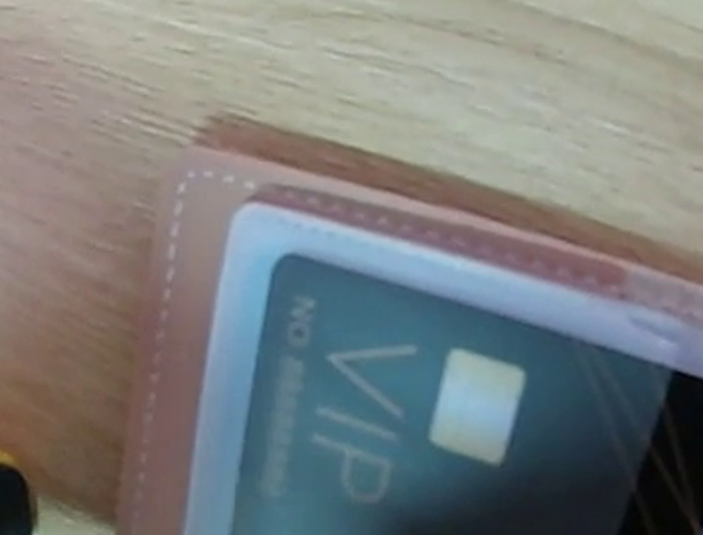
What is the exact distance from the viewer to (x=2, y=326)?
0.130 m

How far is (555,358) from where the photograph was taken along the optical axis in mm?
89

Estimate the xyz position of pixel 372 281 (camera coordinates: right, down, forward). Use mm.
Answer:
(2, 2, 98)

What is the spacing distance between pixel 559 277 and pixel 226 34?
5.4cm

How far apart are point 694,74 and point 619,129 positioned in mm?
11

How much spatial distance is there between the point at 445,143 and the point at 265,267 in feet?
0.089

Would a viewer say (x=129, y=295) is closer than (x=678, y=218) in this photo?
No

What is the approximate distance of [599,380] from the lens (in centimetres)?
8.7

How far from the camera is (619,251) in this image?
90mm

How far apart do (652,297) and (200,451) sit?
63mm

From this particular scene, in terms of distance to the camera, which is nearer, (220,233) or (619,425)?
(619,425)

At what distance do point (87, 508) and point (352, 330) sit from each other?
0.194ft

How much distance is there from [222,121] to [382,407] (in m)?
0.043

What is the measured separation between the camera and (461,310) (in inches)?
3.67

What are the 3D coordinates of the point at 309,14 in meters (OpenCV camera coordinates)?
(-0.006, -0.032, 0.103)

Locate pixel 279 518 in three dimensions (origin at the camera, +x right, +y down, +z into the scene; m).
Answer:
(-0.010, 0.033, 0.106)

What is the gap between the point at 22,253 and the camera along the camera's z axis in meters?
0.126

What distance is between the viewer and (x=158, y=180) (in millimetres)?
114

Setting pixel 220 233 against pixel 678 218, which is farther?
pixel 220 233

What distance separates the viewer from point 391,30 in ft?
0.323

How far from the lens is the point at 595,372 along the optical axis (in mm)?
87
